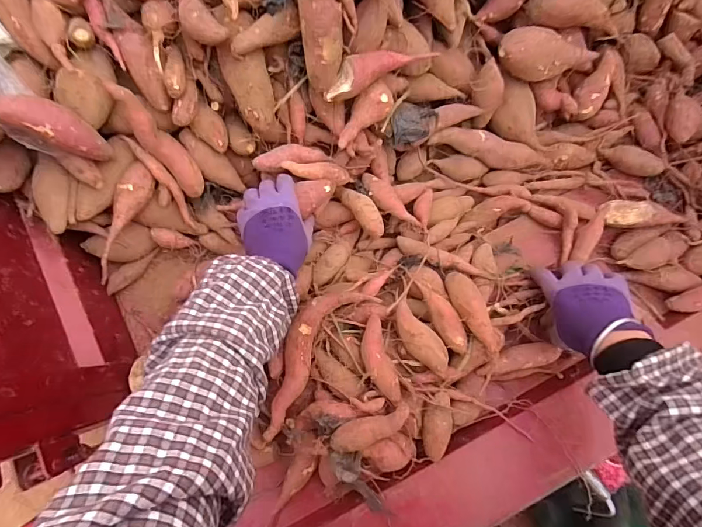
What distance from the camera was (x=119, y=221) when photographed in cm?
54.8

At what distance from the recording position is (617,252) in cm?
57.8

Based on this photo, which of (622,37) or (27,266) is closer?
(27,266)

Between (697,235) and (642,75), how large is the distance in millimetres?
293

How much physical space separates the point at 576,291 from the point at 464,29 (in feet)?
1.309

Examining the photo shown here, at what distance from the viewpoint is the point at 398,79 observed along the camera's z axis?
23.38 inches

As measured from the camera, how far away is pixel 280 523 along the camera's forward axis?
0.492 metres

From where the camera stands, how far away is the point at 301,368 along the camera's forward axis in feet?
1.724

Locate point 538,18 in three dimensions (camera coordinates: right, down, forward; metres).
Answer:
(0.265, -0.346, 0.572)

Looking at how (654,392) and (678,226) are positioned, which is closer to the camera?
(654,392)

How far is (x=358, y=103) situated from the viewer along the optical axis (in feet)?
1.791

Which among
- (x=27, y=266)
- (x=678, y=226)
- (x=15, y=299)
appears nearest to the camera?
(x=15, y=299)

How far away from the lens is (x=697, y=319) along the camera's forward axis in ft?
1.758

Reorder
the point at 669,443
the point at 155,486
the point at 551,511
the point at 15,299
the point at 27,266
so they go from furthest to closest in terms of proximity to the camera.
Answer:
1. the point at 551,511
2. the point at 27,266
3. the point at 15,299
4. the point at 669,443
5. the point at 155,486

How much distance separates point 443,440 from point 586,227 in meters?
0.356

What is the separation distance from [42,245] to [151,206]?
146mm

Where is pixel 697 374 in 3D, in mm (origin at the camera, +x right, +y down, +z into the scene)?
(288, 92, 337)

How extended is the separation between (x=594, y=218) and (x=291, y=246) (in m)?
0.424

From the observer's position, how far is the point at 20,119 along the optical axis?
1.474 feet

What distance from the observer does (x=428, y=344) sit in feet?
1.620

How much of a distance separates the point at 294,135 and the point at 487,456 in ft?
1.629

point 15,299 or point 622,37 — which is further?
point 622,37

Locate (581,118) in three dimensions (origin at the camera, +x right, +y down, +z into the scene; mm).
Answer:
(367, -230, 642)
